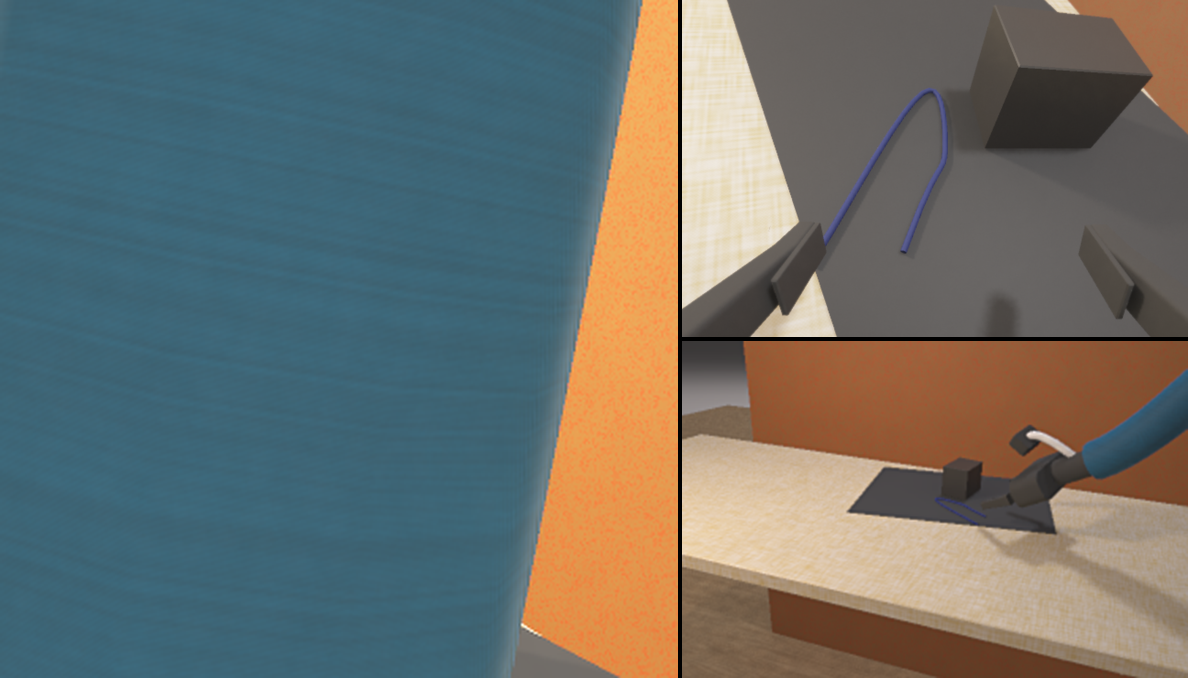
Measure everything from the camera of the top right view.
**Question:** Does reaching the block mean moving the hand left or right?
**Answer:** Right

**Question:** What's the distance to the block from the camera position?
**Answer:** Approximately 179 mm

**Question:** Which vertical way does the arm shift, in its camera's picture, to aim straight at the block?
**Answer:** Up

